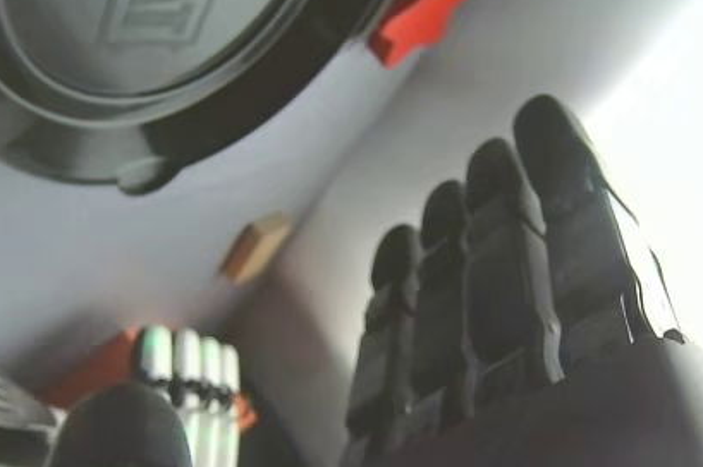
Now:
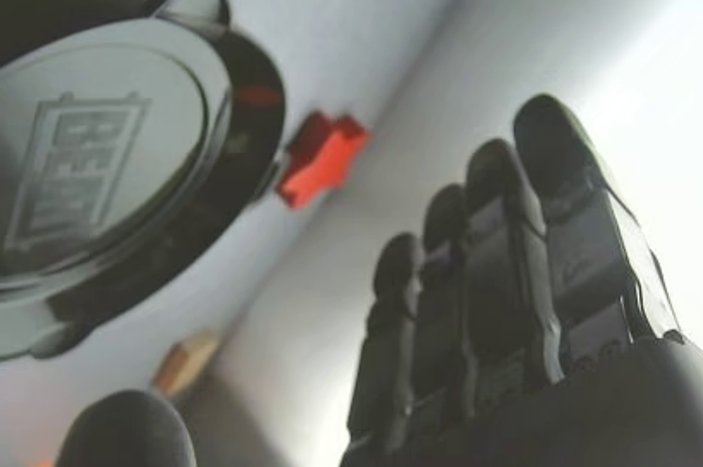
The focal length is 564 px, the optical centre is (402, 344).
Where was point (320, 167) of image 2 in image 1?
[422, 12]
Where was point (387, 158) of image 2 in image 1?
[487, 21]
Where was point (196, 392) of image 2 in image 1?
[265, 283]
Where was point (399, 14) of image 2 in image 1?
out of view
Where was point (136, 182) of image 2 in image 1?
out of view
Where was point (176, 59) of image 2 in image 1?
out of view
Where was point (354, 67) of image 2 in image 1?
out of view
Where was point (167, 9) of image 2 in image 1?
out of view
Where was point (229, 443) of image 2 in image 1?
[290, 343]
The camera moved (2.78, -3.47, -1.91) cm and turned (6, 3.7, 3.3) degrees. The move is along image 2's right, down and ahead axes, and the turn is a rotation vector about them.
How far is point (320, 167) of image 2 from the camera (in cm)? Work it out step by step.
Match in image 1: (422, 12)
Lens distortion: small
Without the rotation = (422, 12) rotated by (-6, -3.7, -3.3) degrees = (369, 87)
Disparity in y = 87 - 167 = -80 px
Pixels from centre = 87 - 344 = -257 px
Depth = (focal length * move down - pixels from centre * move ahead) / disparity = (564 * (-3.47) - (-257) * (-1.91)) / (-80) = (-1957.08 - 490.87) / (-80) = -2447.95 / (-80) = 30.6 cm
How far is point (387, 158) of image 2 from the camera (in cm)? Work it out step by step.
Match in image 1: (487, 21)
Lens distortion: small
Without the rotation = (487, 21) rotated by (-6, -3.7, -3.3) degrees = (431, 94)
Disparity in y = 94 - 158 = -64 px
Pixels from centre = 94 - 344 = -250 px
Depth = (focal length * move down - pixels from centre * move ahead) / disparity = (564 * (-3.47) - (-250) * (-1.91)) / (-64) = (-1957.08 - 477.5) / (-64) = -2434.58 / (-64) = 38.0 cm
